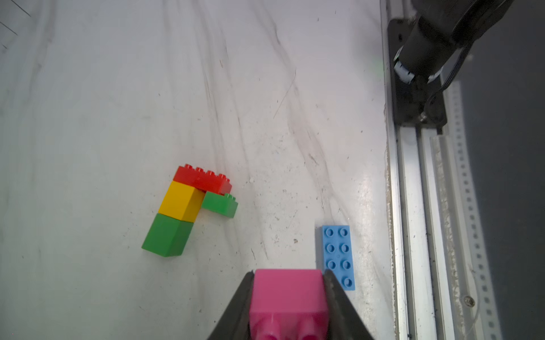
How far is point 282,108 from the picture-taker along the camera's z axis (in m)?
0.29

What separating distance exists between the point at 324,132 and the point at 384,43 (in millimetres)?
195

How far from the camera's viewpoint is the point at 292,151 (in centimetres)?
27.3

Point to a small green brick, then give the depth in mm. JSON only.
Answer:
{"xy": [219, 204], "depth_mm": 223}

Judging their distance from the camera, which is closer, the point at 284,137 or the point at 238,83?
the point at 284,137

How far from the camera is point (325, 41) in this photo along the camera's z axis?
1.095ft

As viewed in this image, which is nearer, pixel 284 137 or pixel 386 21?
pixel 284 137

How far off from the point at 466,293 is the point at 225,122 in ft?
1.19

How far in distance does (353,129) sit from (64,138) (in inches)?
17.19

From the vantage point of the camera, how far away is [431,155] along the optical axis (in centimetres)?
26.4

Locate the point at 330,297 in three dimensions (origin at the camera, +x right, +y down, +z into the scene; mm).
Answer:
(18, 43, 70)

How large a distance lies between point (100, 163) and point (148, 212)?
0.11 meters

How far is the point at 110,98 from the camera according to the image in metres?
0.31

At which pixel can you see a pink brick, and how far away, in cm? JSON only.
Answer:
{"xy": [289, 294], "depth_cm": 7.4}

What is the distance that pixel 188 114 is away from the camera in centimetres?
29.8

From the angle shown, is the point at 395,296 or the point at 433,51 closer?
the point at 395,296

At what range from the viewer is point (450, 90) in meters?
0.29

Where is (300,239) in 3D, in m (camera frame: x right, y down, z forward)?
(0.023, 0.080, 0.237)

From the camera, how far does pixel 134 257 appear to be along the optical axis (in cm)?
23.8

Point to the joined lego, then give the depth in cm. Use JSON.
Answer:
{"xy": [188, 202], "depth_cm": 22.4}
